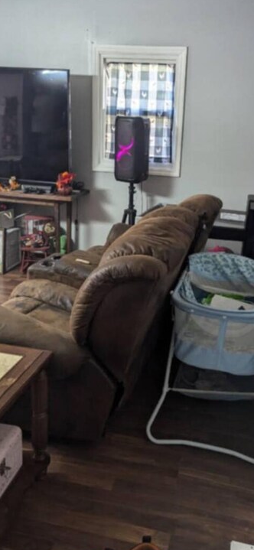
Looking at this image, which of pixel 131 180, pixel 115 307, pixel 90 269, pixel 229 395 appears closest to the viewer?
pixel 115 307

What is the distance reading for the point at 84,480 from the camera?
1835mm

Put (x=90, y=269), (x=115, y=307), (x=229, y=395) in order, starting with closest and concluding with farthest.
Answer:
(x=115, y=307), (x=229, y=395), (x=90, y=269)

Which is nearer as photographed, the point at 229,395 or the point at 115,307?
the point at 115,307

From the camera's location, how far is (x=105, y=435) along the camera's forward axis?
2.10 metres

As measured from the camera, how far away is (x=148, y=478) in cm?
184

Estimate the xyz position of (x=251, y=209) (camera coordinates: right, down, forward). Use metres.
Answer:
(0.73, -0.38, 2.74)

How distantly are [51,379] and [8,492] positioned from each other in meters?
0.40

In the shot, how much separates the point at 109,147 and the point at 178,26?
114cm

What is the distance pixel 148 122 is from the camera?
3939 mm

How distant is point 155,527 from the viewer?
1625 millimetres

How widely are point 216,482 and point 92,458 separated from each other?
497mm

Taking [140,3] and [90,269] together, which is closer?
[90,269]

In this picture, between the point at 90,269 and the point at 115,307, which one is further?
the point at 90,269

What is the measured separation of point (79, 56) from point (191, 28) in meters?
1.00

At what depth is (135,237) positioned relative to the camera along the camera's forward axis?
6.22 ft

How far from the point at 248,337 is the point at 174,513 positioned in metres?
0.67

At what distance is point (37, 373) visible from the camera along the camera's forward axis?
166 cm

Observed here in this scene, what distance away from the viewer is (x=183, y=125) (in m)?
3.98

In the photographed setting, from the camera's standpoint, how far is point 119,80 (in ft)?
13.3

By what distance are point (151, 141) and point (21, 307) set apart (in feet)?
7.55

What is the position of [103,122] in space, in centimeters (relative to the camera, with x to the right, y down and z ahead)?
(-20, -135, 418)

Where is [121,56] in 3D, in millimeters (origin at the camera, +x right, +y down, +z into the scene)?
(-48, -1839, 3976)
